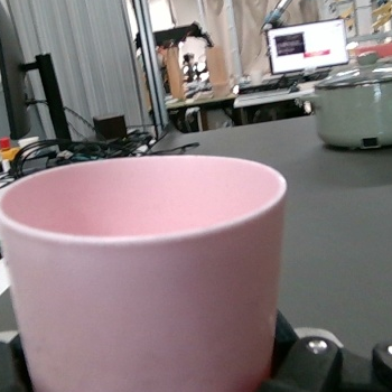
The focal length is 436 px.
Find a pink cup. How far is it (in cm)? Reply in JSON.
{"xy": [143, 276], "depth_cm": 8.3}
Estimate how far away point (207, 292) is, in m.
0.088
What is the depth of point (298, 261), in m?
0.467
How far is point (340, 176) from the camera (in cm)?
74.9
